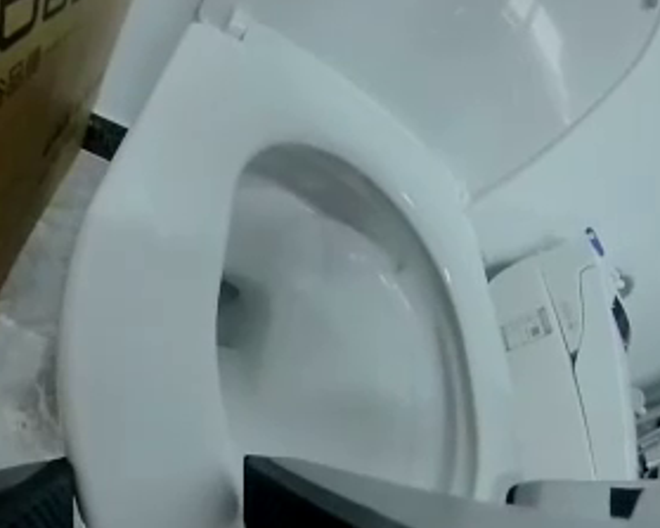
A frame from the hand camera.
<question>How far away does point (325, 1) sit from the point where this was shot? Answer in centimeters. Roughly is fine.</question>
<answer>27 cm.</answer>
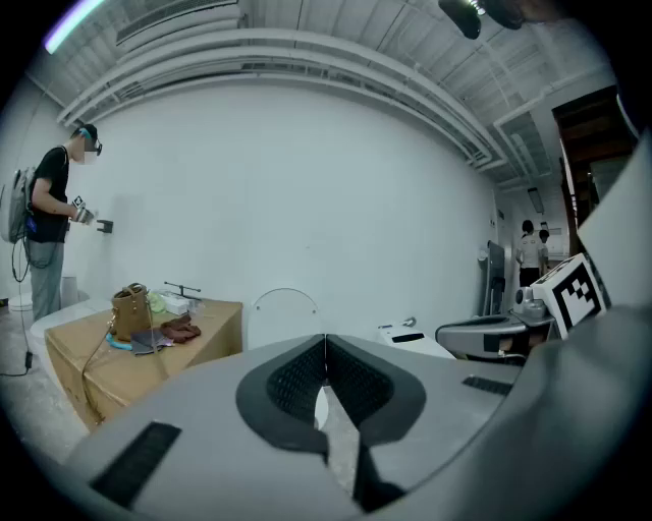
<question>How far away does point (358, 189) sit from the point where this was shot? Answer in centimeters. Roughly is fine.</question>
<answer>104 cm.</answer>
